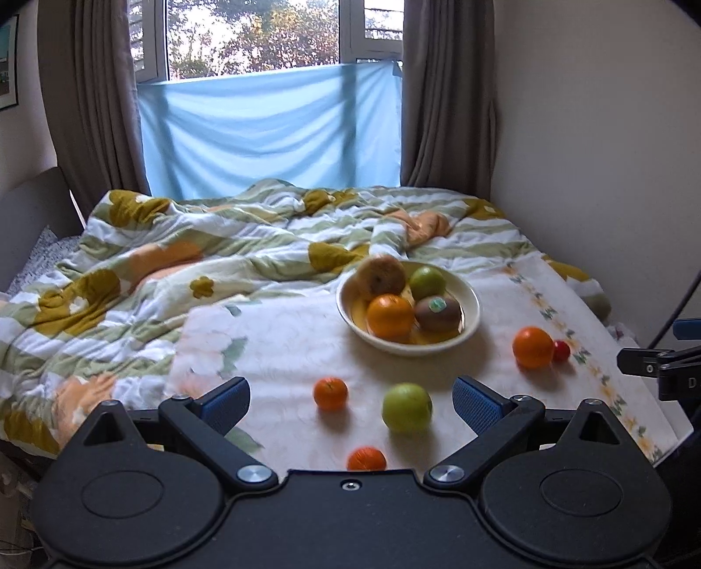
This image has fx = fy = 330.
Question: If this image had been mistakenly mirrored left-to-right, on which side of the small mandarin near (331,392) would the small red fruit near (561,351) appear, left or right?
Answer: left

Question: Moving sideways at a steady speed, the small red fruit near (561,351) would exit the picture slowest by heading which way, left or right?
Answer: left

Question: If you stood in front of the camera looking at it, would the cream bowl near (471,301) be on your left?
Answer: yes

